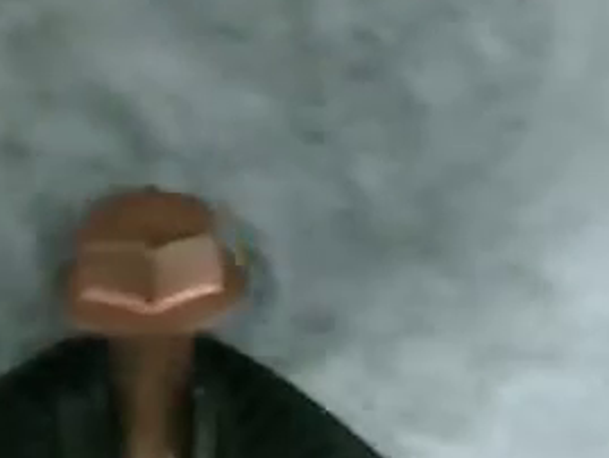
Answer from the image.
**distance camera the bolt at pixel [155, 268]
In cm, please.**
Around 10.7 cm

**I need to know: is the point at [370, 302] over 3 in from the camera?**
Yes

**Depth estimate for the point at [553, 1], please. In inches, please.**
Around 4.5 in

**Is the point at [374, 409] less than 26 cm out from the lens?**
Yes

